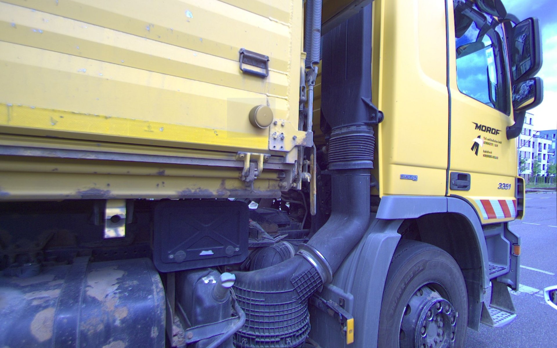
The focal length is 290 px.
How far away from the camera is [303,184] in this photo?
95.5 inches

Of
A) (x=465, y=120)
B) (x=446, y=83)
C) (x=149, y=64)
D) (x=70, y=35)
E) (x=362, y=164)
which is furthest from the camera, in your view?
(x=465, y=120)

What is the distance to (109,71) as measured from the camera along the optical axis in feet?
3.80

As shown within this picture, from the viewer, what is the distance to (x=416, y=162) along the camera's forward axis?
68.8 inches

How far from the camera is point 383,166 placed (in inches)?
58.3

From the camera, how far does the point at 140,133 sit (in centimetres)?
124

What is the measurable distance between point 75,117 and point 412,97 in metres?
1.60

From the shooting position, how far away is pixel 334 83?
2.01m

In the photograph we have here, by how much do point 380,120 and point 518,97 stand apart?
1.36m

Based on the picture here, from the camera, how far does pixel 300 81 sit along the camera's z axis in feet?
4.04

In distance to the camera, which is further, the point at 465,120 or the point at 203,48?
the point at 465,120

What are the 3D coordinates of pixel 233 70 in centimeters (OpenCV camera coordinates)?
(-18, -40, 112)

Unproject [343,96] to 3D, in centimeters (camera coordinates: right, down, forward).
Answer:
(38, -46, 172)

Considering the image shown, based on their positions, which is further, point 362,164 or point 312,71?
point 362,164

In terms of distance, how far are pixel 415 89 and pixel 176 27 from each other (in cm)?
139

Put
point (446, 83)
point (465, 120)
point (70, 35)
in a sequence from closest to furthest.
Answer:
point (70, 35)
point (446, 83)
point (465, 120)

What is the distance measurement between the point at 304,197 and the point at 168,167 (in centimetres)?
145

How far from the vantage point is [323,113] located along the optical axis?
7.02 ft

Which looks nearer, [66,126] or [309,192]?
[66,126]

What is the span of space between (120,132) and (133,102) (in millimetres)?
142

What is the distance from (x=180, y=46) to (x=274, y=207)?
2358mm

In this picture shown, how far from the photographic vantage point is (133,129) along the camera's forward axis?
4.04 feet

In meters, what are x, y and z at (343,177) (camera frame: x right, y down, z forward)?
(0.37, 0.01, 1.66)
